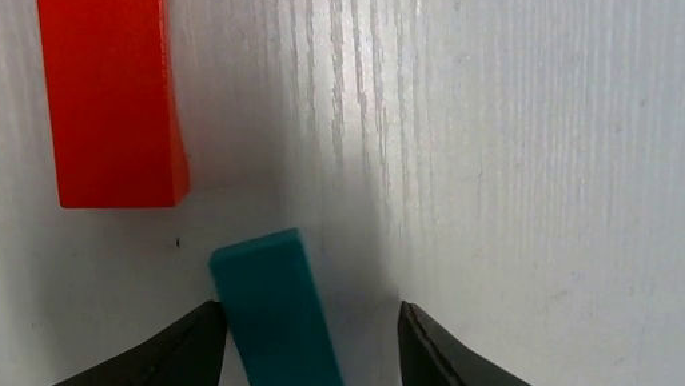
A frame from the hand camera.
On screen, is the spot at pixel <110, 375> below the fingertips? yes
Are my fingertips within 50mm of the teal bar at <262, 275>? yes
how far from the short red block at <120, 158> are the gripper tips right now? 66mm
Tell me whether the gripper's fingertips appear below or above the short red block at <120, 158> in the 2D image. below
